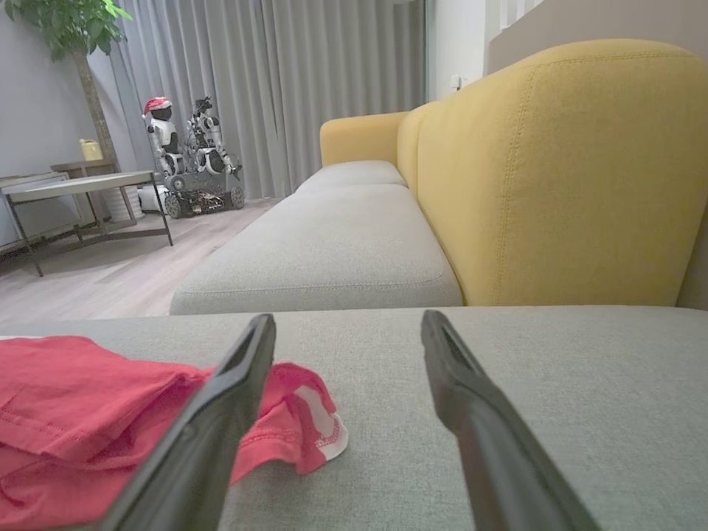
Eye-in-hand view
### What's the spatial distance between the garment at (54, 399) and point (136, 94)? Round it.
4.3 m

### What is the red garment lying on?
The grey sofa seat.

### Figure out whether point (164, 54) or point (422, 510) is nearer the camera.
point (422, 510)

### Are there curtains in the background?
Yes, grey curtains hang in the background.

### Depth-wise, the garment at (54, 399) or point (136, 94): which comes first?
the garment at (54, 399)

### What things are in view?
A grey and yellow sofa, a red garment, a low table, a potted plant, curtains and some robots are in view.

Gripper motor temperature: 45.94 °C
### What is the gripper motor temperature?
45.94 °C

